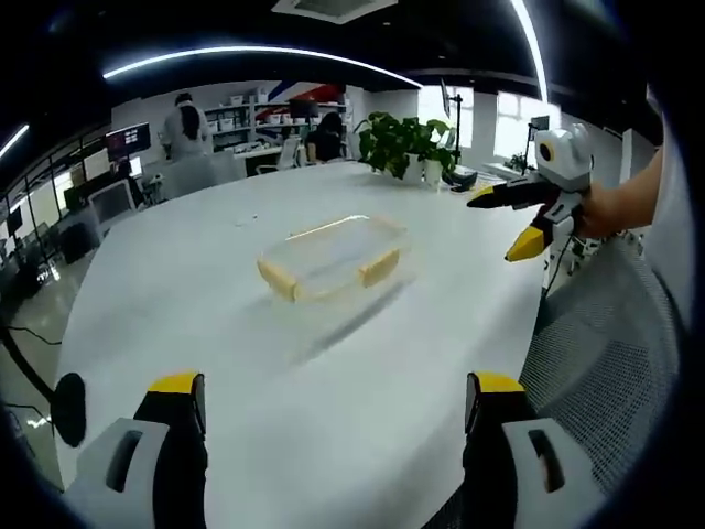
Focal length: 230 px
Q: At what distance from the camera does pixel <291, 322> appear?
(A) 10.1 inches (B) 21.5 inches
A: (A)
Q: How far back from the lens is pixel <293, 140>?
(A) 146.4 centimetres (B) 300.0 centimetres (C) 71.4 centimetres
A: (B)
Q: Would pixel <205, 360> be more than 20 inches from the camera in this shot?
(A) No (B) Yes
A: (A)
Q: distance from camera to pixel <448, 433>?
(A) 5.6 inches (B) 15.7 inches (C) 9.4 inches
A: (A)
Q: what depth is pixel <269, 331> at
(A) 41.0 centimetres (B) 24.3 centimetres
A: (B)
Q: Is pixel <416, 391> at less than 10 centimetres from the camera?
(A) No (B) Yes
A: (A)
